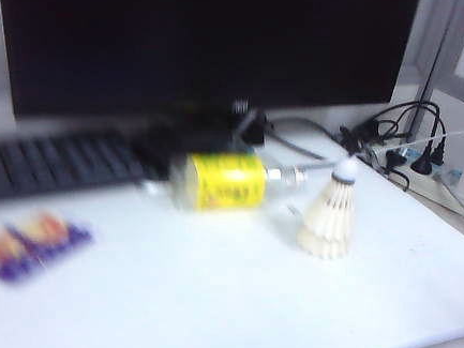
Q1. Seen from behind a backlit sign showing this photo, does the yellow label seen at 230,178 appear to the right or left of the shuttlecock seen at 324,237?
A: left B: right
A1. B

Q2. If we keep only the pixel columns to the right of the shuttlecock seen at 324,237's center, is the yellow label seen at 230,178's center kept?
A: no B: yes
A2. A

